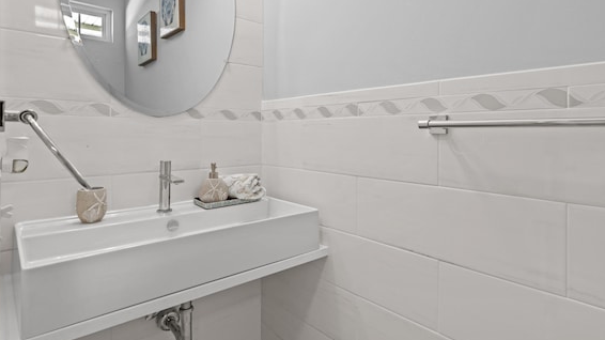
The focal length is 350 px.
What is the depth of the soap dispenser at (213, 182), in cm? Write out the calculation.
Endpoints: (212, 162), (212, 202)
True span ≈ 15.7 cm
Apparent span = 202 - 162 = 40 px
Distance from the camera = focal length · true span / apparent span = 350 · 15.7 / 40 = 137.4 cm
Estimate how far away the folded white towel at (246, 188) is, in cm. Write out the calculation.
Endpoints: (227, 190), (266, 189)
True span ≈ 15.4 cm
Apparent span = √((266 - 227)² + (190 - 189)²) = 39 px
Distance from the camera = focal length · true span / apparent span = 350 · 15.4 / 39 = 138.2 cm
